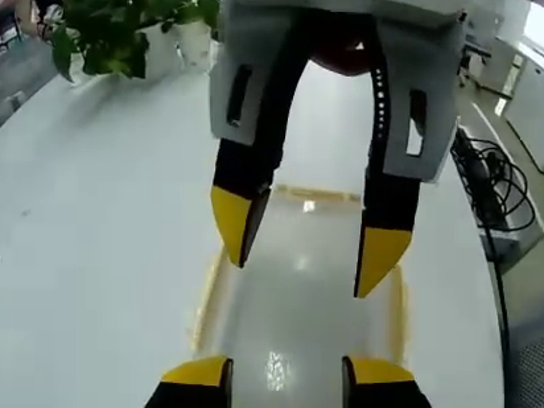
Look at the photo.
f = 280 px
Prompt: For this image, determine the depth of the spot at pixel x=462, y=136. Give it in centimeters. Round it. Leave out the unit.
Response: 52

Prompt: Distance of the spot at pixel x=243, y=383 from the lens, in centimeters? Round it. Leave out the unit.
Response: 18

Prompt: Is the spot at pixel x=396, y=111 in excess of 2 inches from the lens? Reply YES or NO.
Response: YES

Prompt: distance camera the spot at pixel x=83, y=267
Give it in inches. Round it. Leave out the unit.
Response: 10

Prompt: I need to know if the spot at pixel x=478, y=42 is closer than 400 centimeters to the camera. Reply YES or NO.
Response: YES

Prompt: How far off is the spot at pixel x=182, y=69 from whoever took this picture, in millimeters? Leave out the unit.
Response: 546

